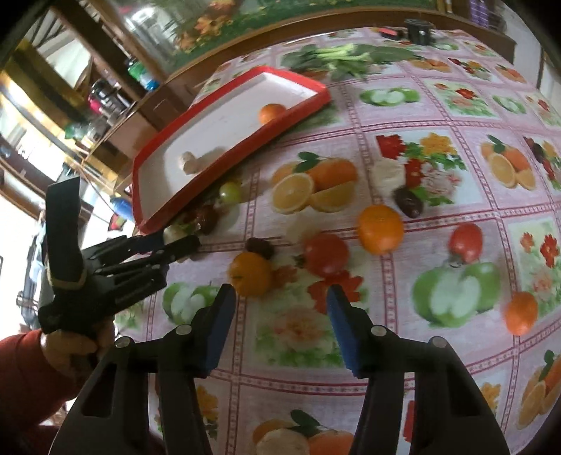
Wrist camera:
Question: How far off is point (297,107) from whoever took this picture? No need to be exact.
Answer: 0.21 m

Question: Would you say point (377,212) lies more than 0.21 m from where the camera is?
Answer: No

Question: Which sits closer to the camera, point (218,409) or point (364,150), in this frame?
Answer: Point (218,409)

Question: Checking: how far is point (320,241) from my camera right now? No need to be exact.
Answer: 0.15 m

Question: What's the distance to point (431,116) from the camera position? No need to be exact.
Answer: 0.18 m

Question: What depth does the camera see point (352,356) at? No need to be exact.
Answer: 0.07 m

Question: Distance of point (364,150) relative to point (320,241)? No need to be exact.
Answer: 0.12 m

